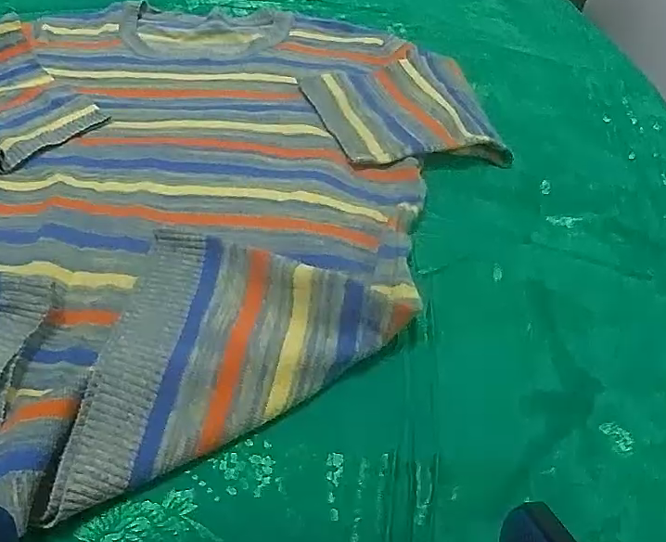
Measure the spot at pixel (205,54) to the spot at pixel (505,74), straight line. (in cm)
29.6 centimetres
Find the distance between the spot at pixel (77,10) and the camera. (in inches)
21.1 inches
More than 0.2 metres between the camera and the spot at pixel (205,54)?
yes
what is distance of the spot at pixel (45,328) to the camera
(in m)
0.270 metres
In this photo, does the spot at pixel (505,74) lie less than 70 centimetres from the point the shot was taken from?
yes
